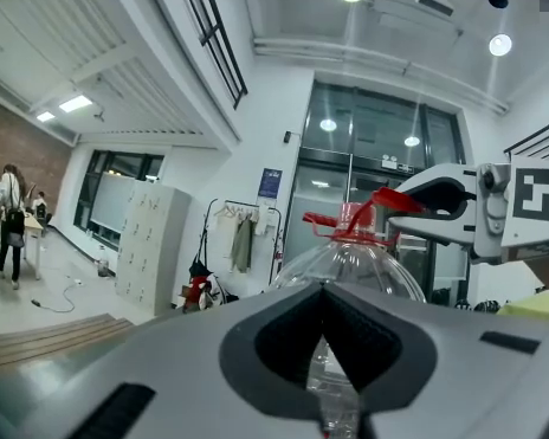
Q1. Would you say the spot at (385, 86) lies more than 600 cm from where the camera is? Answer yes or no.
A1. no

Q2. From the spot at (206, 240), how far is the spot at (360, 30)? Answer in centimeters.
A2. 448.7 cm

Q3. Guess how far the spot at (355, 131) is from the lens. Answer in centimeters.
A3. 287.7 cm

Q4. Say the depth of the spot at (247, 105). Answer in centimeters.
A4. 297.6 cm

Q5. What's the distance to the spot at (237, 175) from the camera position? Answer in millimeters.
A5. 2838 mm

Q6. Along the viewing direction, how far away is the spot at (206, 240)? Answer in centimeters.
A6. 259.1 cm

